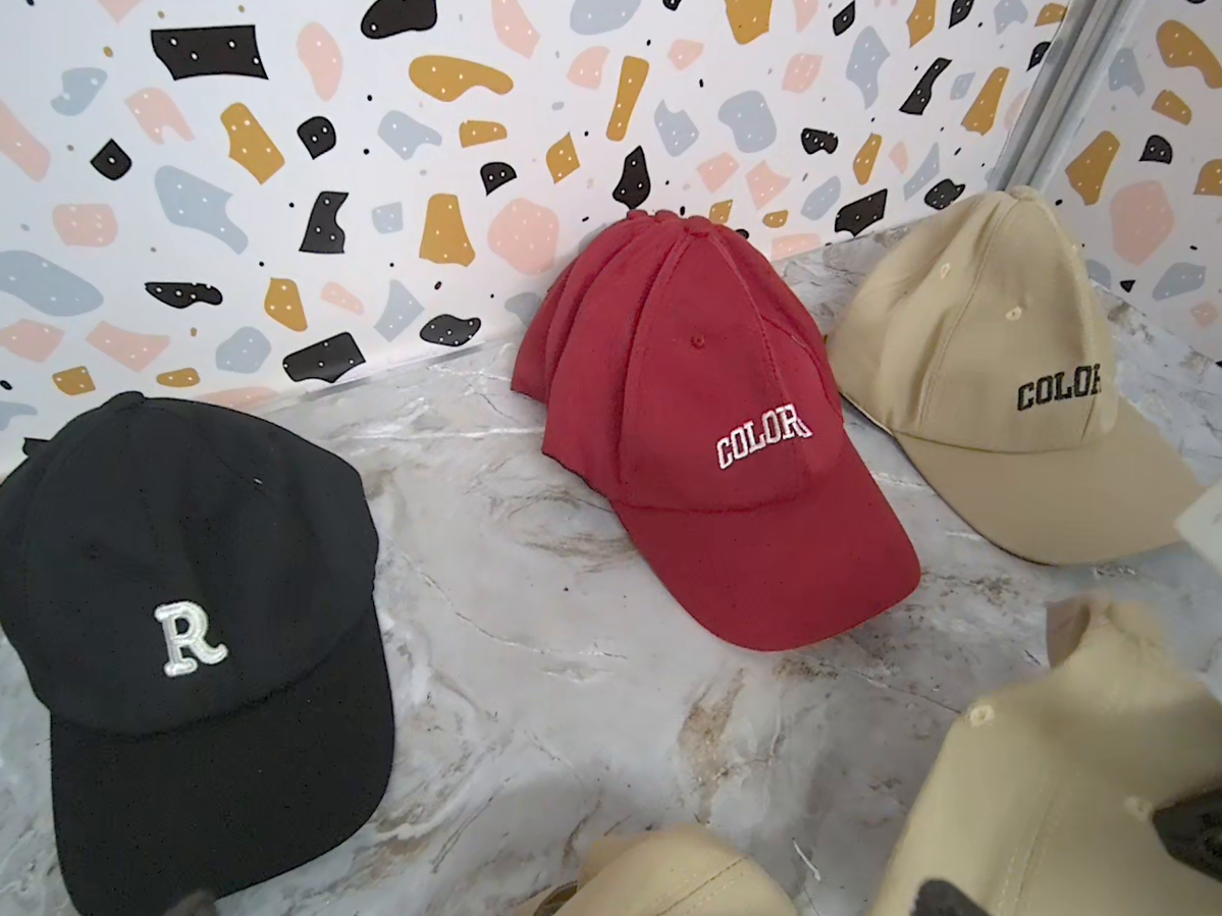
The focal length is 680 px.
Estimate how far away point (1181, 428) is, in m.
0.482
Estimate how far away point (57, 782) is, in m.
0.331
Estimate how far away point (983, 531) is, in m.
0.426
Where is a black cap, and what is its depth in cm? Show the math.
Pixel: (177, 538)
Endpoints: (140, 396), (264, 879)
Size in the image = sqrt((264 - 140)^2 + (879 - 396)^2) = 499 px
True size ≈ 22.0 cm
Distance from the camera = focal length * true size / size in the image = 680 * 22.0 / 499 = 30.0 cm
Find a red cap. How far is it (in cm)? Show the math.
Pixel: (673, 351)
Endpoints: (575, 260), (870, 617)
Size in the image = sqrt((870 - 575)^2 + (617 - 260)^2) = 463 px
True size ≈ 26.5 cm
Distance from the camera = focal length * true size / size in the image = 680 * 26.5 / 463 = 38.9 cm
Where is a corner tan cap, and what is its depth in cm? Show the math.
Pixel: (972, 338)
Endpoints: (913, 228), (1083, 563)
Size in the image = sqrt((1083 - 913)^2 + (563 - 228)^2) = 376 px
True size ≈ 23.6 cm
Distance from the camera = focal length * true size / size in the image = 680 * 23.6 / 376 = 42.7 cm
